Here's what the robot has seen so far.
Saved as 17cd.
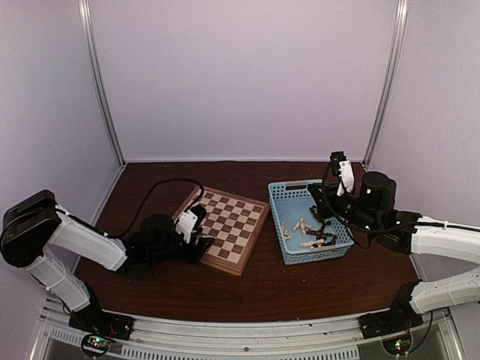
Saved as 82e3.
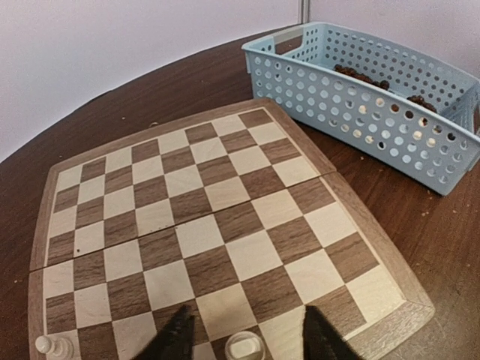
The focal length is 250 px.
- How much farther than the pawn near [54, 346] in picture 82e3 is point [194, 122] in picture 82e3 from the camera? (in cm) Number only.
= 15.3
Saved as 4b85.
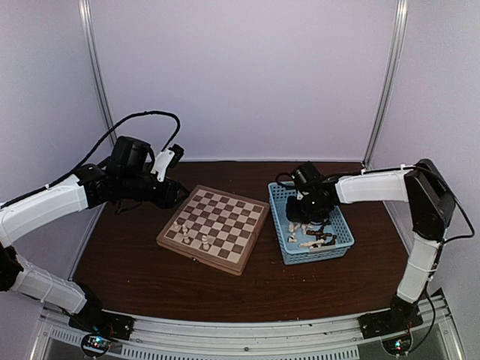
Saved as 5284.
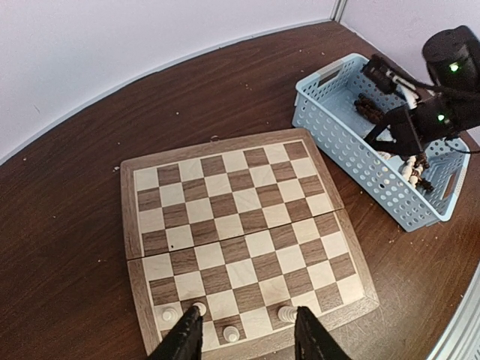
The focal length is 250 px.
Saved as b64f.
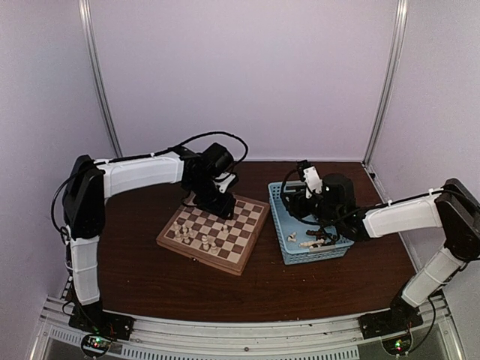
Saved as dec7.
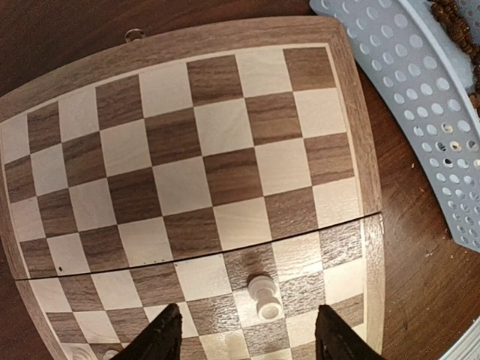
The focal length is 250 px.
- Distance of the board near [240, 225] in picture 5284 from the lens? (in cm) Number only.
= 30.4
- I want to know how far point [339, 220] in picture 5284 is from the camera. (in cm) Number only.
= 31.8
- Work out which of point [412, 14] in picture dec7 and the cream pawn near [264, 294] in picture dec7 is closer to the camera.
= point [412, 14] in picture dec7
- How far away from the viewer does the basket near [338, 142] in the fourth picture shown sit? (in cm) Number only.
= 35.3
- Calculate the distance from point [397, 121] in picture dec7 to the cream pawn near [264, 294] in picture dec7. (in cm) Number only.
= 16.6
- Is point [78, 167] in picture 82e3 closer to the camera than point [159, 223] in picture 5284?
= Yes
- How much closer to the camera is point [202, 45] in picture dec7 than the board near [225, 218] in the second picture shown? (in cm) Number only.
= 4.7
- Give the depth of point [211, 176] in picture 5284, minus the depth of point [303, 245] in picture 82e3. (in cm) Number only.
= 16.4
